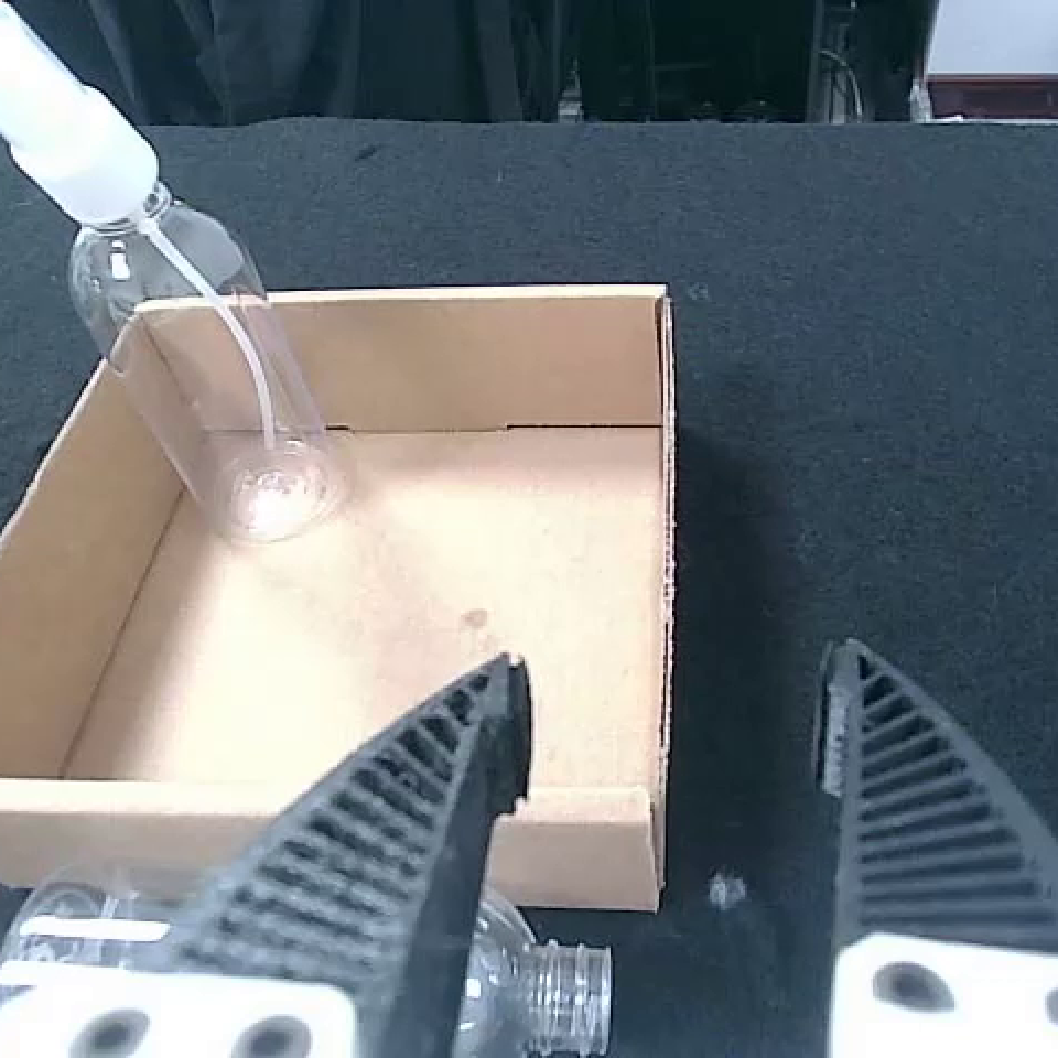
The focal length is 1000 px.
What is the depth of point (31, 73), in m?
0.171
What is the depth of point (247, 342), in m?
0.228
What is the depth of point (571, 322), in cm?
25.6
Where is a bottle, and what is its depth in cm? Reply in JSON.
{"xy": [166, 287], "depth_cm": 21.5}
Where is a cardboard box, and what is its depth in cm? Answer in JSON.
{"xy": [142, 682], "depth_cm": 25.0}
